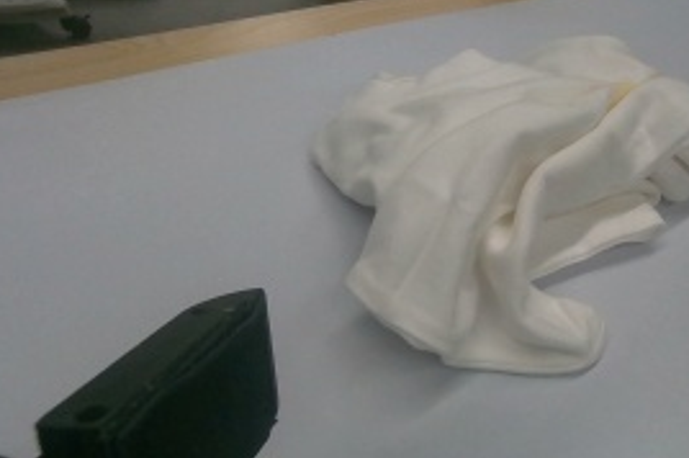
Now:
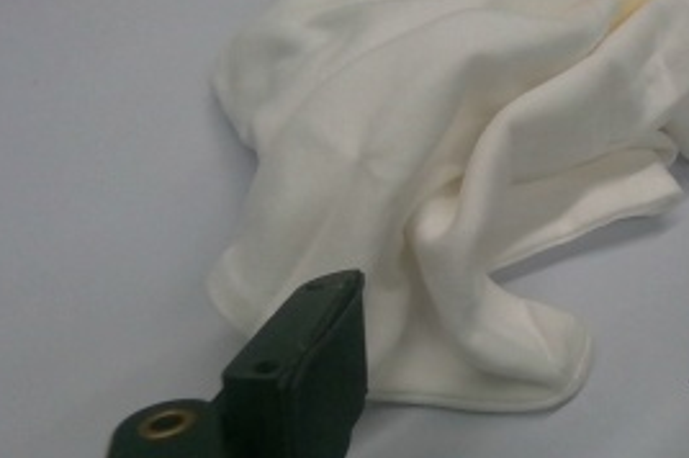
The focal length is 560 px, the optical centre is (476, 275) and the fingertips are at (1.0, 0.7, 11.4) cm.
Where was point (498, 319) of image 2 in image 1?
[540, 310]
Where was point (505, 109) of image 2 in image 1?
[540, 166]
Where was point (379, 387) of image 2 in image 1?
[460, 357]
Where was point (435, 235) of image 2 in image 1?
[499, 250]
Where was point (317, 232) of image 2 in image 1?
[424, 247]
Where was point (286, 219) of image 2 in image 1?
[404, 238]
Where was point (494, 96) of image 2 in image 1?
[533, 157]
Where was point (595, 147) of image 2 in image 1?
[600, 192]
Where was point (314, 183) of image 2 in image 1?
[421, 215]
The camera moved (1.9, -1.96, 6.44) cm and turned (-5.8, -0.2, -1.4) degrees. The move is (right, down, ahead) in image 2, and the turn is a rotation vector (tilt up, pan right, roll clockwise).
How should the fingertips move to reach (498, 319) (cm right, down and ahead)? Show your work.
Same point in image 1: (540, 310)
Lens distortion: small
Corrected for the turn = (540, 310) rotated by (5.8, 0.2, 1.4) degrees = (542, 255)
Shift in y = 255 - 319 = -64 px
Pixels from centre = 255 - 275 = -20 px
Depth = (focal length · move down - pixels from centre · move ahead) / shift = (560 · (-1.96) - (-20) · 6.44) / (-64) = (-1097.6 - (-128.8)) / (-64) = -968.8 / (-64) = 15.1 cm
Right of the camera = (x - centre x) · depth / focal length = (498 - 476) · 15.1 / 560 = 0.6 cm
Down from the camera = (y - centre y) · depth / focal length = (319 - 275) · 15.1 / 560 = 1.2 cm
From the fingertips = (right, down, depth) - fingertips = (0.6, 1.2, 15.1) - (1.0, 0.7, 11.4) = (-0.4, 0.5, 3.7) cm
Would closing now pinch that exact spot? no
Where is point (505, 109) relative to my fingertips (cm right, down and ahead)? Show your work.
Same point in image 1: (540, 166)
Lens distortion: small
Corrected for the turn = (540, 166) rotated by (5.8, 0.2, 1.4) degrees = (547, 107)
Shift in x = 547 - 505 = 42 px
Pixels from centre = 547 - 476 = 71 px
Depth = (focal length · move right - pixels from centre · move ahead) / shift = (560 · 1.9 - 71 · 6.44) / 42 = (1064 - 457.24) / 42 = 606.76 / 42 = 14.4 cm
Right of the camera = (x - centre x) · depth / focal length = (505 - 476) · 14.4 / 560 = 0.7 cm
Down from the camera = (y - centre y) · depth / focal length = (109 - 275) · 14.4 / 560 = -4.3 cm
From the fingertips = (right, down, depth) - fingertips = (0.7, -4.3, 14.4) - (1.0, 0.7, 11.4) = (-0.3, -5.0, 3.0) cm
Would closing now pinch that exact spot? no
